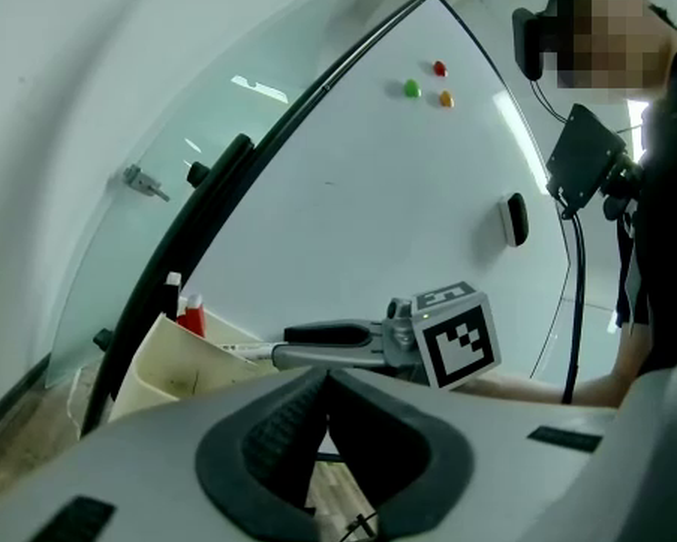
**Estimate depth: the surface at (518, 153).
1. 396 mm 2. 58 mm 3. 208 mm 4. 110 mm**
1.

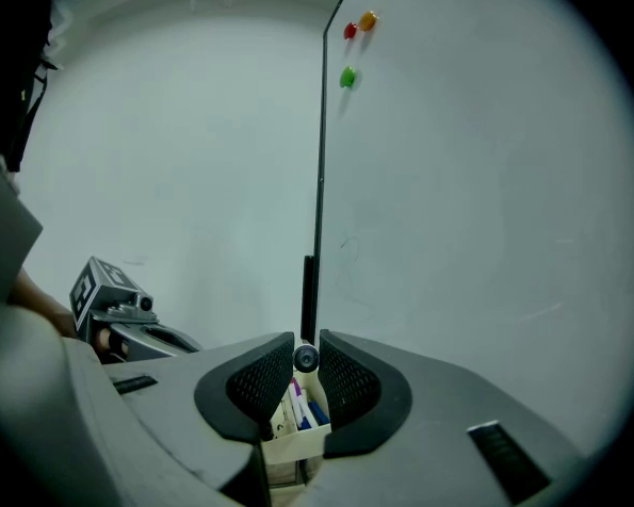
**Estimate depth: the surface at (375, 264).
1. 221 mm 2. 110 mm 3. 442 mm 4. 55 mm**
2.

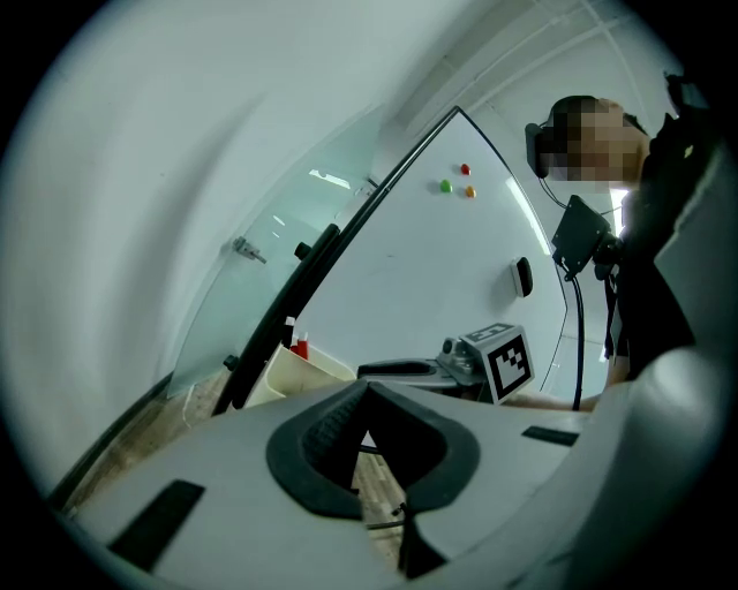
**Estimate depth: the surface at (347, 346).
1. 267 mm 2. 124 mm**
1.

